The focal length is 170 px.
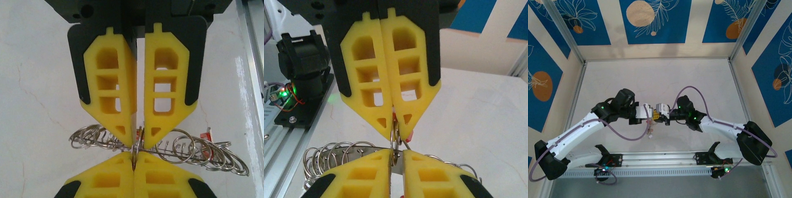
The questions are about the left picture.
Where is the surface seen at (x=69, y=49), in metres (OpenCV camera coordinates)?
(-0.140, -0.109, 0.381)

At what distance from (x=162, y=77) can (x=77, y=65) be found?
1.62 inches

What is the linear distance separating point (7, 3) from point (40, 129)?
1.312 ft

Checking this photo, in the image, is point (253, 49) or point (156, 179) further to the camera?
point (253, 49)

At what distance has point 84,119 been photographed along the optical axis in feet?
1.074

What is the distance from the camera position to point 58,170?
1.036ft

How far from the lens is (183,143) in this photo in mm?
259

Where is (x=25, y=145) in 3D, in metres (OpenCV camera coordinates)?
(-0.217, 0.094, 0.350)

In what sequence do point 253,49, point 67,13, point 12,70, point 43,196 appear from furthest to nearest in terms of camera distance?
point 12,70
point 43,196
point 253,49
point 67,13

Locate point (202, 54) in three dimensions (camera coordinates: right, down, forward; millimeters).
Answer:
(30, -19, 73)

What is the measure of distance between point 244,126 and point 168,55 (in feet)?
0.767

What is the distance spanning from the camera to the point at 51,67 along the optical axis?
1.256ft

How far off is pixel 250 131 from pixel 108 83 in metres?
0.247

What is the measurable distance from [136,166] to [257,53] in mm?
299

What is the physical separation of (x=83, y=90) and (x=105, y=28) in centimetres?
3.2

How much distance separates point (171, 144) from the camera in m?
0.274

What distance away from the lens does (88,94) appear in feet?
0.286

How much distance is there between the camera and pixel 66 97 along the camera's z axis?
351 mm

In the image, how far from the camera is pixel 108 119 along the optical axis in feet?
0.296

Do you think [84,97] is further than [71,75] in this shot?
No

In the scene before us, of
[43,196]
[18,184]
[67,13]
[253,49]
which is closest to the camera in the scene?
[67,13]

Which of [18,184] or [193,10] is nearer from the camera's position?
[193,10]

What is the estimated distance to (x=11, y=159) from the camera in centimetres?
35.0
